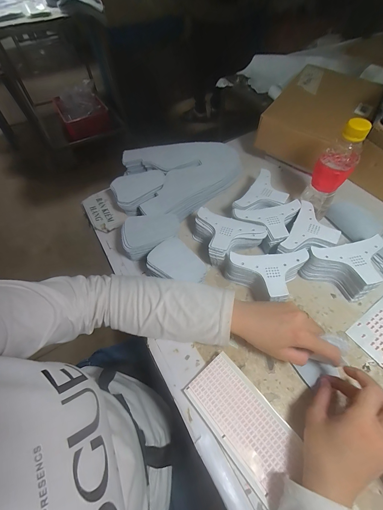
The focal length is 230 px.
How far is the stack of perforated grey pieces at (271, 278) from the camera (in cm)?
36.9
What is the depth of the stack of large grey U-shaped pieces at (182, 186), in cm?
52.2
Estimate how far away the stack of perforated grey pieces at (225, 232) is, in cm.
42.3
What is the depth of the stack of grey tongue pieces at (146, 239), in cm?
42.2
